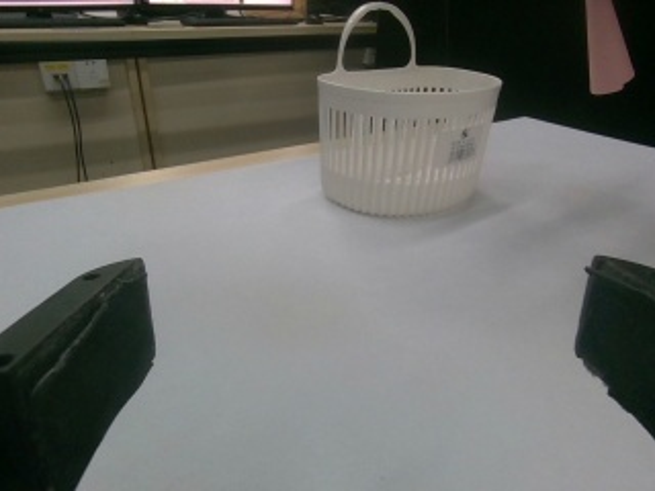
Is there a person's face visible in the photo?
No, there is no person's face visible in the photo.
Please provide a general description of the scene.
A white slatted plastic basket with a raised handle stands on a pale tabletop, while two dark gripper fingers extend in from the left and right edges. In the background, there is a beige panel with a power outlet and cables, beneath a surface holding what appear to be screens. A pink item hangs near the upper right corner.
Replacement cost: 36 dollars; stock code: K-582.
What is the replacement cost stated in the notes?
36 dollars
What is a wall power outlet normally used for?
It is normally used to supply electricity to devices that are plugged into it.
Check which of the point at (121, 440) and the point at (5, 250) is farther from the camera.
The point at (5, 250)
